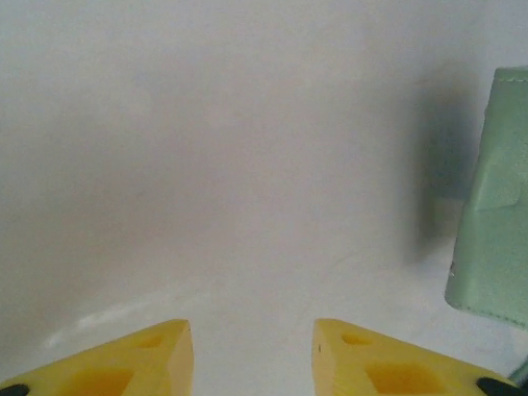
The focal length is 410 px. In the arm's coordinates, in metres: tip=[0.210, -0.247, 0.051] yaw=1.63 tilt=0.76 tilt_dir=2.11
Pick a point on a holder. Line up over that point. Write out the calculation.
Holder: at (526, 249)
Spot straight below the gripper: (171, 293)
Offset right in the image ≈ 0.114 m
Offset up in the image ≈ 0.004 m
Image right, in the arm's axes = (cos(yaw), sin(yaw)) = (cos(1.63), sin(1.63)) = (-0.059, 0.998)
Image up, in the arm's axes = (-sin(yaw), cos(yaw)) = (-0.998, -0.059)
Move = offset right × image right + offset up × image up = 0.114 × (-0.059, 0.998) + 0.004 × (-0.998, -0.059) = (-0.011, 0.114) m
Goal = tip + move = (0.210, -0.247) + (-0.011, 0.114) = (0.199, -0.133) m
Length of the move = √((-0.011)² + 0.114²) = 0.115 m
Lined up already (within 0.02 m)? 0.115 ≥ 0.02, so no
